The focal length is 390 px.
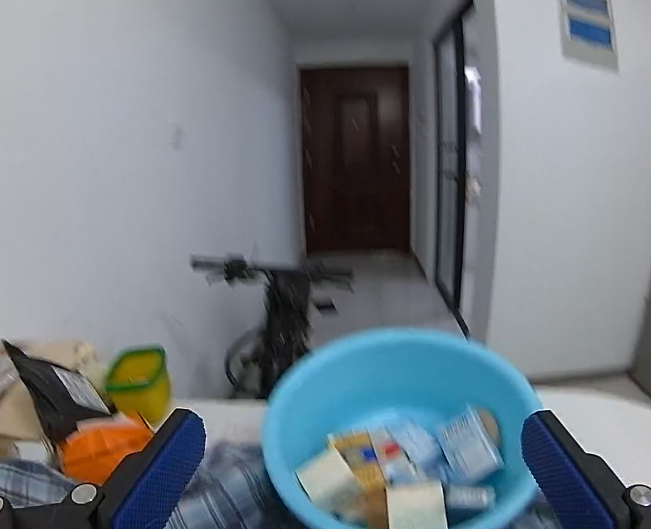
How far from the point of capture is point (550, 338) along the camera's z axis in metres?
1.645

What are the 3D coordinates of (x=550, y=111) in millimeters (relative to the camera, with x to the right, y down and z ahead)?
(942, -690, 1352)

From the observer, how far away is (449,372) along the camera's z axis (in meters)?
0.472

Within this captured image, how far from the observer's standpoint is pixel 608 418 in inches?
18.73

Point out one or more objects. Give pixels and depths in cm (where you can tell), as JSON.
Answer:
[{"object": "green-rimmed tub", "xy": [140, 380]}, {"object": "bicycle", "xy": [277, 330]}, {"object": "light blue bowl", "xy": [396, 373], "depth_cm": 49.6}]

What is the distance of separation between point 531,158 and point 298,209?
9.083 ft

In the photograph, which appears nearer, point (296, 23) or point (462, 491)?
point (462, 491)

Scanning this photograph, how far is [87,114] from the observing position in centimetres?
78.8

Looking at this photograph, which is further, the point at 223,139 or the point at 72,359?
the point at 223,139

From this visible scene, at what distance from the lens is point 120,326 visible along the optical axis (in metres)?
0.971

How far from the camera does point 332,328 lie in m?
2.628

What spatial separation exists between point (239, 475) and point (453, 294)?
2.648 m

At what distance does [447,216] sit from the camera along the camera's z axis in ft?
9.409

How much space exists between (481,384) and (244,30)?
2.319m

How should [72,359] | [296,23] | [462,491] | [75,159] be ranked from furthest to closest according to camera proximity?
[296,23] > [75,159] > [72,359] > [462,491]

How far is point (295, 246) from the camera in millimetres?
3765

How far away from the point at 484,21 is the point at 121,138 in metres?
1.563

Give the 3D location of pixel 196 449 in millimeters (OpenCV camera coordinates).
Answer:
(-39, 53, 98)
